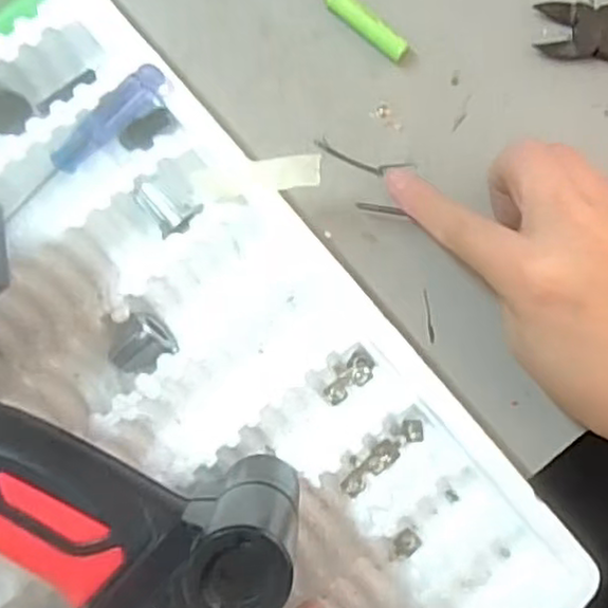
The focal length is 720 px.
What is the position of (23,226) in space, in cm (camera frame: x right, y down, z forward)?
(-10.7, -3.1, 31.0)

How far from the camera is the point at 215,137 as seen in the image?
0.282 m

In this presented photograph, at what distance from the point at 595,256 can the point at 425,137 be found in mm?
106

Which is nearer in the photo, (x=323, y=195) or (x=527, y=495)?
(x=527, y=495)

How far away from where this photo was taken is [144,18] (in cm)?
32.1

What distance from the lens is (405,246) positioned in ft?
1.038

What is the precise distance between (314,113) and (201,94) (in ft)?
0.159

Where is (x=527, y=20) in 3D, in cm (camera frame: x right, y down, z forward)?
(10.3, -13.1, 31.5)

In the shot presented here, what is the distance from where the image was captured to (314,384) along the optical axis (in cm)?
30.3

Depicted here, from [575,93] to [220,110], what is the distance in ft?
0.524

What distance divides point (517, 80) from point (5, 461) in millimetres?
249

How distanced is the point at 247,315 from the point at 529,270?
11.9 centimetres

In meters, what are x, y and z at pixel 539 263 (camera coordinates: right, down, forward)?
(0.085, -0.015, 0.247)

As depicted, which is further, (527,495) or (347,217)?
(347,217)

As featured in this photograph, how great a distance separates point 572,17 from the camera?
1.022 feet

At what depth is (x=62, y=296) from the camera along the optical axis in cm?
30.9

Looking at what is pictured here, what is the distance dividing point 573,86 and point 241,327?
18.4 cm

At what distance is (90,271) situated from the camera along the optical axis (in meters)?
0.308

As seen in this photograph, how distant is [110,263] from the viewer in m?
0.311

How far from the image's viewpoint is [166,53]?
32.0 cm
